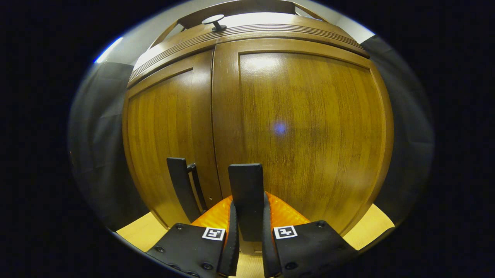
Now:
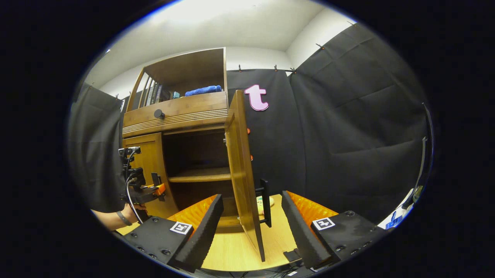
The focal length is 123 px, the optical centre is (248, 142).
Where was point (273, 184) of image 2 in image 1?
hidden
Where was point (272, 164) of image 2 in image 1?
hidden
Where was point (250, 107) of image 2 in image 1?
hidden
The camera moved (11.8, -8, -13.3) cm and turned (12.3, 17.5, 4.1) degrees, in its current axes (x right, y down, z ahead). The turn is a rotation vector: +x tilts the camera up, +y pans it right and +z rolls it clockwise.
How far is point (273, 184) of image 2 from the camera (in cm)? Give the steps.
Match in image 1: hidden, so can't triangulate
Depth ~ 59.6 cm
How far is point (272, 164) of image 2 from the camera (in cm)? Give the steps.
Match in image 1: hidden, so can't triangulate
Depth ~ 60.3 cm
